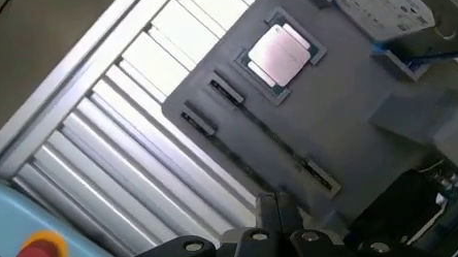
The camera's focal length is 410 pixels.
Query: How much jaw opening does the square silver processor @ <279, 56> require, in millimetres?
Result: It measures about 48 mm.
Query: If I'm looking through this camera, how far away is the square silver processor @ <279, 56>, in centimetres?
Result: Around 34.3 cm.
